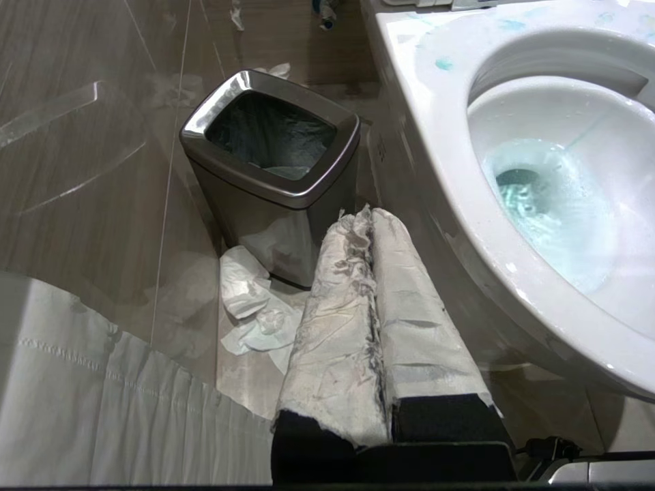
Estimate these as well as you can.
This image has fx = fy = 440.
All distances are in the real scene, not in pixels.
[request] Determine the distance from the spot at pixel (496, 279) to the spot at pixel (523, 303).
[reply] 3.0 cm
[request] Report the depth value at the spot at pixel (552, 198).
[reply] 63.5 cm
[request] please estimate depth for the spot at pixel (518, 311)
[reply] 37.8 cm
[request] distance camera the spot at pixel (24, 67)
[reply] 33.5 cm
